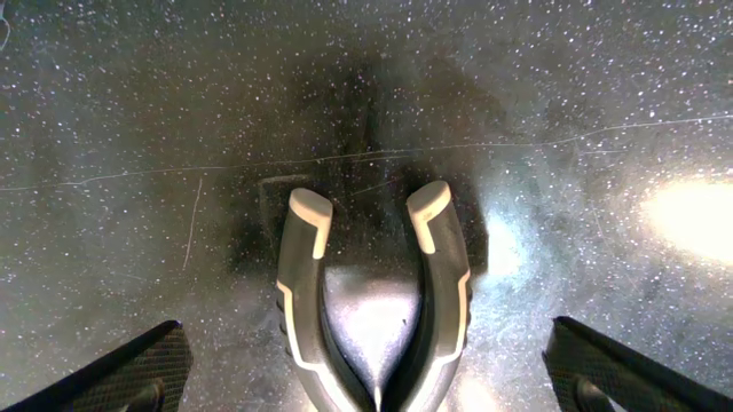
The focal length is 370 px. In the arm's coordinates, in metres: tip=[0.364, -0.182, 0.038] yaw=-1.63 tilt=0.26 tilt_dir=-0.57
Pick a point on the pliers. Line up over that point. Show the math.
Pliers: pixel (418, 383)
Spot straight below the gripper: (354, 299)
Offset right in the image ≈ 0.018 m
Offset up in the image ≈ -0.021 m
Image right, in the arm's axes = (cos(yaw), sin(yaw)) = (cos(-1.63), sin(-1.63)) = (-0.059, -0.998)
Image up, in the arm's axes = (-sin(yaw), cos(yaw)) = (0.998, -0.059)
Move = offset right · image right + offset up · image up = 0.018 · (-0.059, -0.998) + (-0.021) · (0.998, -0.059) = (-0.022, -0.017) m
Goal = tip + move = (0.364, -0.182) + (-0.022, -0.017) = (0.342, -0.199) m
Distance to move = √((-0.022)² + (-0.017)²) = 0.028 m
Lined up before the move (within 0.02 m)? 0.028 ≥ 0.02, so no
